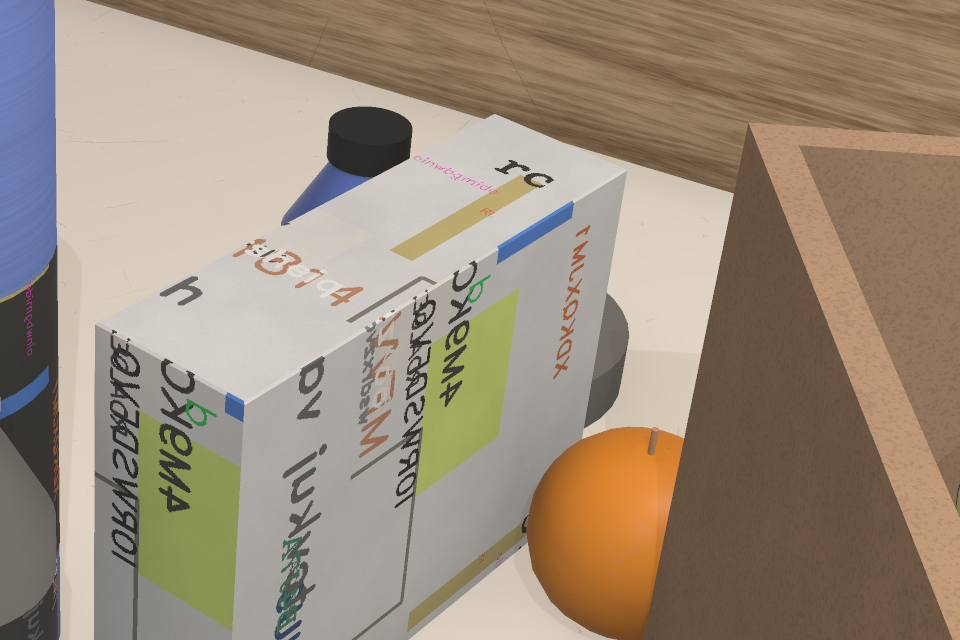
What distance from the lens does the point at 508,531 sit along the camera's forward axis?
28.16 inches

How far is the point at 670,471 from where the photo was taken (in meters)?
0.665

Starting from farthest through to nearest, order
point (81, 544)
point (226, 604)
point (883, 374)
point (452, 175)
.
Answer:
point (81, 544) → point (452, 175) → point (226, 604) → point (883, 374)

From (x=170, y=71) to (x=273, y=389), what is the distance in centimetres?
53.1

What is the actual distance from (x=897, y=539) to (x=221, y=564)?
0.753ft

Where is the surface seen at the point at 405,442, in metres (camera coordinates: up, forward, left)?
(-0.039, 0.620, 0.024)

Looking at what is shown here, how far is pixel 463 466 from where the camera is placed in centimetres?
66.2

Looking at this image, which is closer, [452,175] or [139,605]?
[139,605]

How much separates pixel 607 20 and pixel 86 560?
41.8cm

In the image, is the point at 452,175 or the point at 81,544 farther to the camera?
the point at 81,544

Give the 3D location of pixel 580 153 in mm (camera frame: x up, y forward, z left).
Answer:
(58, 681, -35)

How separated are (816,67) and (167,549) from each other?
18.98 inches

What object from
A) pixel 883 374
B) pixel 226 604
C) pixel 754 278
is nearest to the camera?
pixel 883 374

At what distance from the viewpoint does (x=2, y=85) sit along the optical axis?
20.54 inches

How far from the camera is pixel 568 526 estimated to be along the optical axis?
26.04 inches

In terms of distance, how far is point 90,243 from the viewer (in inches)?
34.77

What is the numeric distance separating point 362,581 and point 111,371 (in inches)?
4.77

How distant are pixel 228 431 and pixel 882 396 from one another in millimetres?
190

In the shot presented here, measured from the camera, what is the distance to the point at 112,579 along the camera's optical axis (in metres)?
0.604

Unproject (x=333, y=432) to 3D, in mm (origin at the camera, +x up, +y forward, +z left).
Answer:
(-34, 580, 44)

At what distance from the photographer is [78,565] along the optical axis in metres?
0.697

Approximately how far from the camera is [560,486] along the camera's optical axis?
2.199 ft
